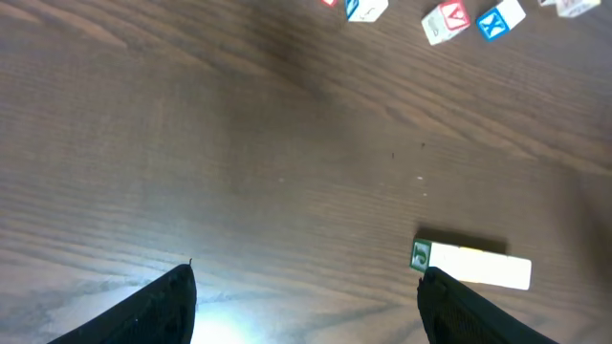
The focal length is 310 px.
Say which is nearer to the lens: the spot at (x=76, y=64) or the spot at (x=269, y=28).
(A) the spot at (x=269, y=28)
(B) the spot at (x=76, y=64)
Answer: (B)
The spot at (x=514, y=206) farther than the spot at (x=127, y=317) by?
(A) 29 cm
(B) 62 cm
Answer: (A)
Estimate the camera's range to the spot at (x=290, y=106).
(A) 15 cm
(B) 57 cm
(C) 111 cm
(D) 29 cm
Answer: (D)
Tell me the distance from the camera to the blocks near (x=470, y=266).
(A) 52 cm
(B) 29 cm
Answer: (B)
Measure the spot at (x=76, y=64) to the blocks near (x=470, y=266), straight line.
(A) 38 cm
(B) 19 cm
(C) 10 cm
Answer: (A)
